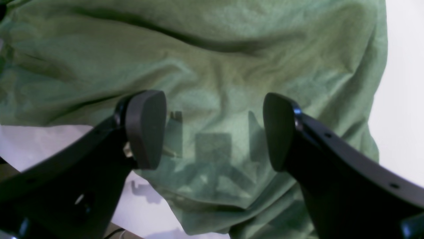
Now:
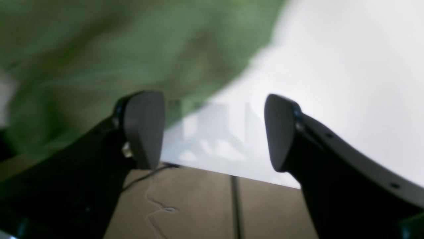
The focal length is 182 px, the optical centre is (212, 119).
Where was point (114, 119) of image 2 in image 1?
on the gripper
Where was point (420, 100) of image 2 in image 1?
out of view
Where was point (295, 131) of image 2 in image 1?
on the gripper
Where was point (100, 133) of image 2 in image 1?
on the gripper
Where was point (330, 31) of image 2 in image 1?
hidden
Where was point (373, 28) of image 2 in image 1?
hidden
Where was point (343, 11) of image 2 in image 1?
hidden
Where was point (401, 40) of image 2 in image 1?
hidden
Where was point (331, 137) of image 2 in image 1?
on the gripper
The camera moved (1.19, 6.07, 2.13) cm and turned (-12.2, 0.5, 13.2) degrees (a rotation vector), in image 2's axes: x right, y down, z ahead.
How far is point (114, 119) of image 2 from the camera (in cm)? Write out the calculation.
Match in image 1: it moves with the camera, so can't triangulate
Depth ≈ 7.6 cm
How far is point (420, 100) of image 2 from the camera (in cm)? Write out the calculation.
Match in image 1: out of view, so can't triangulate
Depth ≈ 18.2 cm
